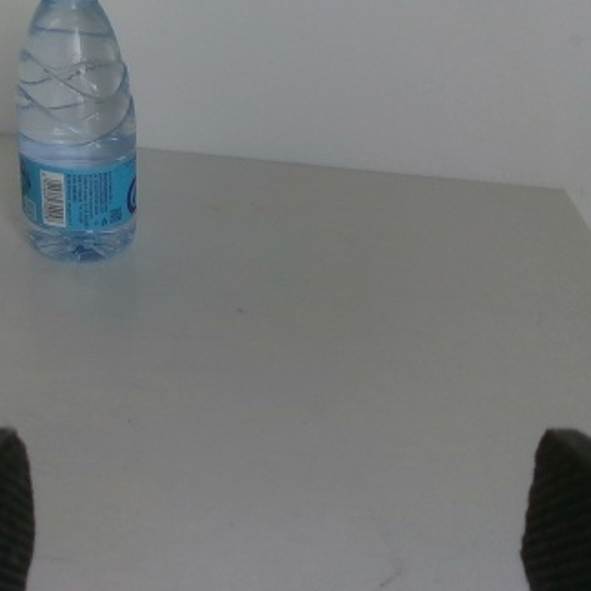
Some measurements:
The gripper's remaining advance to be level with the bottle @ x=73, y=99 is 35.0 cm.
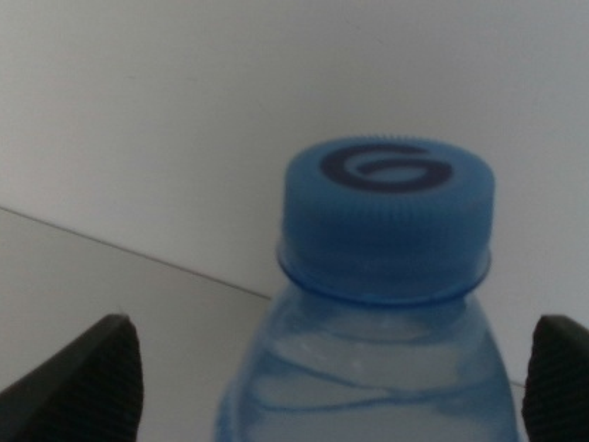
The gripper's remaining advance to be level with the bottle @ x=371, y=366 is 16.6 cm.
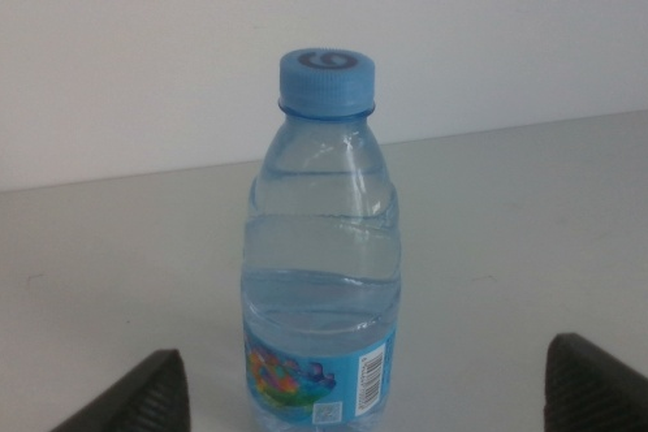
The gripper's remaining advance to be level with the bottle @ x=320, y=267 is 11.1 cm.
